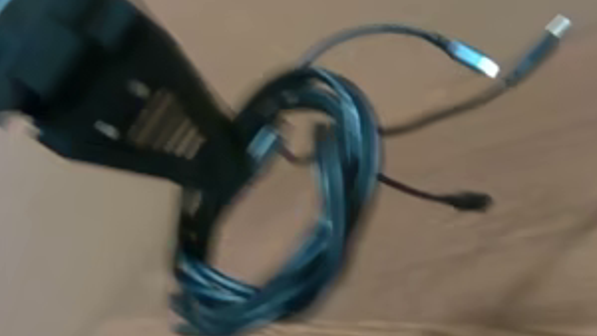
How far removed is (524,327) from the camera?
0.38 meters

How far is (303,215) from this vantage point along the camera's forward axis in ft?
2.52

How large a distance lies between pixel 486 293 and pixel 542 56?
33.7 cm

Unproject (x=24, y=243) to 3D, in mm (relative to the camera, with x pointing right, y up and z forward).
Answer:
(-390, -110, 957)

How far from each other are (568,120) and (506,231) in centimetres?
13.1

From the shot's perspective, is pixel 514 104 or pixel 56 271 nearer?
pixel 514 104

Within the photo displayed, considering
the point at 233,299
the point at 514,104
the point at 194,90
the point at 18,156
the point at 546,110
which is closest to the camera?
the point at 233,299

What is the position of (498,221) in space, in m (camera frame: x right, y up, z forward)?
(0.154, -0.041, 0.482)

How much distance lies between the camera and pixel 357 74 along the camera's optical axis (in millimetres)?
884

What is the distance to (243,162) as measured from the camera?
0.29m

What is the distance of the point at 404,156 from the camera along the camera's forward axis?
2.312ft

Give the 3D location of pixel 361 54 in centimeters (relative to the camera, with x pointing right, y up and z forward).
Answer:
(8.4, 14.7, 85.3)

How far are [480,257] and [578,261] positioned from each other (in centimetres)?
8.4

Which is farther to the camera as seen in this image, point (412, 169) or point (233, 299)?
point (412, 169)

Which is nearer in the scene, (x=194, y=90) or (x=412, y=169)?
(x=194, y=90)

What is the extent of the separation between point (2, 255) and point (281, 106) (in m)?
0.78

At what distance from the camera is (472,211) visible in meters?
0.52

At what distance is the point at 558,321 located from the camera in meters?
0.36

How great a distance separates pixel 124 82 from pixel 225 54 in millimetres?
772

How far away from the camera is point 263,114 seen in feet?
0.96

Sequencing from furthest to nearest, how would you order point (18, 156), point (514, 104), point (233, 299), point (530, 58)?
1. point (18, 156)
2. point (530, 58)
3. point (514, 104)
4. point (233, 299)

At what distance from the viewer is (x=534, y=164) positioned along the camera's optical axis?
0.51m

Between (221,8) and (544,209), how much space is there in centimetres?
63.7
